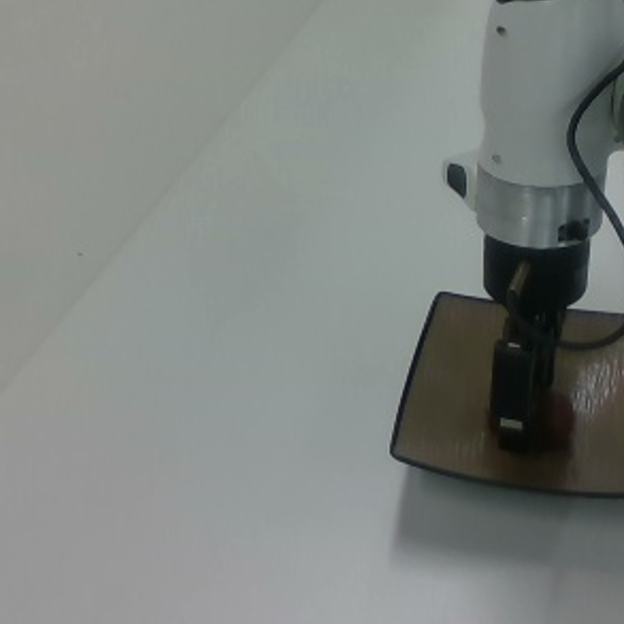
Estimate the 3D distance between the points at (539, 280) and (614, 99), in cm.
13.4
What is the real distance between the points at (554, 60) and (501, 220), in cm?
12.1
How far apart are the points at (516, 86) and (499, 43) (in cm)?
2.9
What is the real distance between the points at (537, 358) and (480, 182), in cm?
14.2
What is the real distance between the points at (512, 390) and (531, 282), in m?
0.077
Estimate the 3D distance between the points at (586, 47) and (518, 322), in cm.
20.7
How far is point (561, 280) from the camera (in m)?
0.894
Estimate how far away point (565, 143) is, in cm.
83.6
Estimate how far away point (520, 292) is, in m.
0.901
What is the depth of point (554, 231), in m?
0.865
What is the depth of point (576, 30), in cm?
79.8
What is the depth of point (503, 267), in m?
0.901
